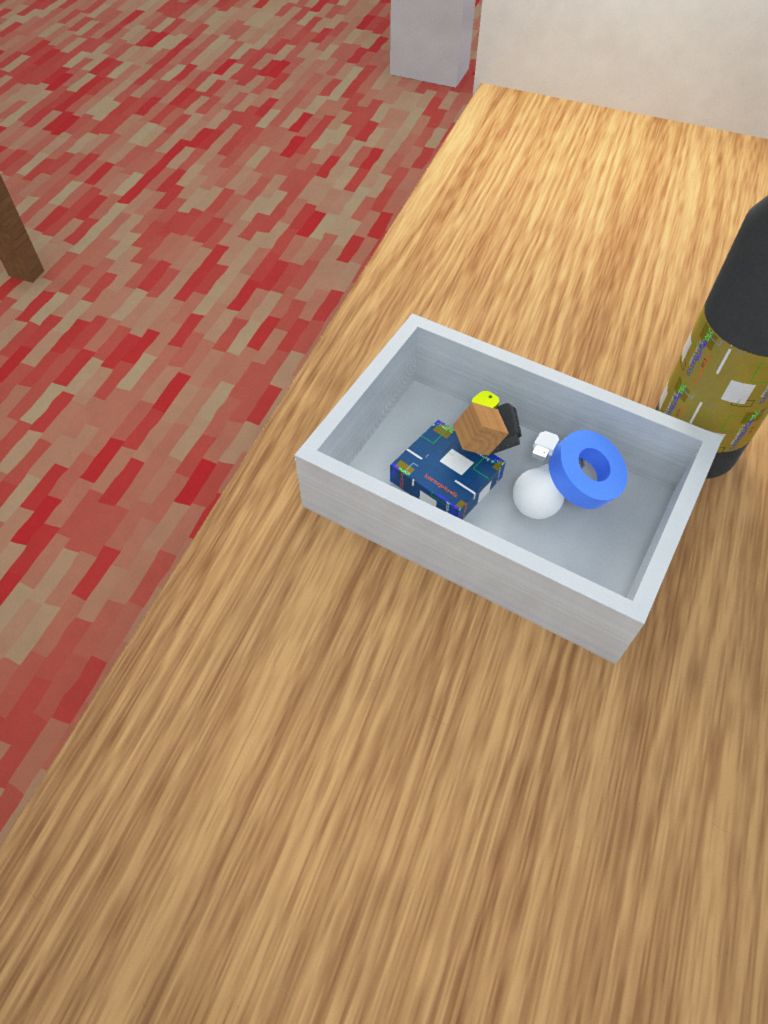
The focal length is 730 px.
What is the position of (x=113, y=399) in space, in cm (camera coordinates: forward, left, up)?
(197.4, 73.4, 30.5)

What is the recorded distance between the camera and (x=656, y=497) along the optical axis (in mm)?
667

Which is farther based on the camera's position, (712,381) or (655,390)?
(655,390)

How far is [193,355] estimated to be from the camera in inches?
81.48

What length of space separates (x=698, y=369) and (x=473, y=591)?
0.261 m

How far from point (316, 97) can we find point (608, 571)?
9.332 feet

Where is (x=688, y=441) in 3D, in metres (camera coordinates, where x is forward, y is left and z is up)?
(0.620, -0.259, 0.060)

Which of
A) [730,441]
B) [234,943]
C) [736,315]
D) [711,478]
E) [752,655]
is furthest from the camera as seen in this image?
[711,478]

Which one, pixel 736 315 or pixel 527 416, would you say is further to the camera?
pixel 527 416

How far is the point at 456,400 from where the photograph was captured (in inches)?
28.82

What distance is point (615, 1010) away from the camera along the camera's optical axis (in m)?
0.453

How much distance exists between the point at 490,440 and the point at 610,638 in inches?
7.54

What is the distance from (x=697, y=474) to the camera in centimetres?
59.2

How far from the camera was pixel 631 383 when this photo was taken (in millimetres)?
751

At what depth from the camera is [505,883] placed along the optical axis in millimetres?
492

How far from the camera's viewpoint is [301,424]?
0.717m

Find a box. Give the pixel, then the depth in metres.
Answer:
(445, 471), 0.650 metres

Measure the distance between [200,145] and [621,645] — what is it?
2.704 meters
